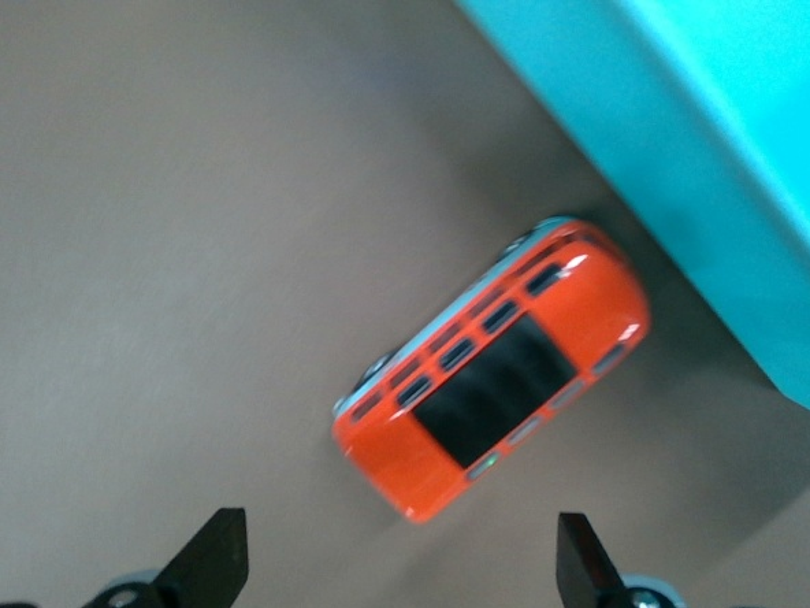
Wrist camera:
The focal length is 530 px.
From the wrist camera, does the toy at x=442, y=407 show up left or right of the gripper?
My answer: right.
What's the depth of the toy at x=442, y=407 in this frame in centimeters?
17.0 cm, roughly.
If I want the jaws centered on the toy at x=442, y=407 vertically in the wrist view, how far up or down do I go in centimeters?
Around 3.4 cm up, I think.
